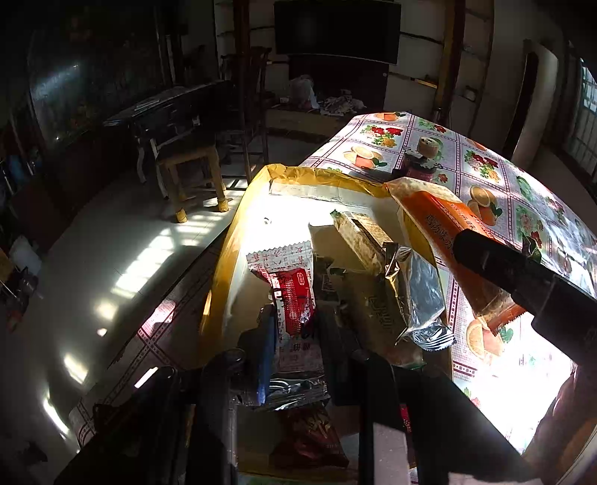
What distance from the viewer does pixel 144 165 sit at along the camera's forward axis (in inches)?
67.30

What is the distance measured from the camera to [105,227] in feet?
4.53

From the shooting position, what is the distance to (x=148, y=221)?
1412mm

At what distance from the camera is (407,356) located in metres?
0.14

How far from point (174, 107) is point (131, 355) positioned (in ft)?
5.24

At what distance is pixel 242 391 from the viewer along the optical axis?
2.60 inches

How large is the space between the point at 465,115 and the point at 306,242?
236.1 centimetres

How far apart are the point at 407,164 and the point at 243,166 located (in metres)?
1.68

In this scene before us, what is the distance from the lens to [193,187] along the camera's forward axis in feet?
4.91

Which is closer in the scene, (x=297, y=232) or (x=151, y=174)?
(x=297, y=232)

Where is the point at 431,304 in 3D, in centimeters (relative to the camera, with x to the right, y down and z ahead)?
(10.2, 4.0, 15.0)

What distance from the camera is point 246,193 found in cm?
22.2

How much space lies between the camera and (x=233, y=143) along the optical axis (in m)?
1.32

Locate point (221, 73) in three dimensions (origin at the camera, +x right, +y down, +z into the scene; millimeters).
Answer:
(-930, -2167, 2066)

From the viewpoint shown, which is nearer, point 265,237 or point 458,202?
point 458,202

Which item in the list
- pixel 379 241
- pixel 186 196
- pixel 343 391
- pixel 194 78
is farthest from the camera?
pixel 194 78

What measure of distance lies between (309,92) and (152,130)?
1.45m

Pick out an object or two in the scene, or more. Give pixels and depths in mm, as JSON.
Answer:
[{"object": "tan cracker pack", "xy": [361, 234], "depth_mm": 215}, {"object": "wooden stool", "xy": [188, 152], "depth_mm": 1144}, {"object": "yellow cardboard box", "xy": [238, 224], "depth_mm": 200}, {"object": "silver foil packet", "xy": [422, 295], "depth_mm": 149}, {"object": "dark red packet", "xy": [312, 437], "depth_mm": 108}, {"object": "small red-and-white snack packet", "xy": [288, 290], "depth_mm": 115}]
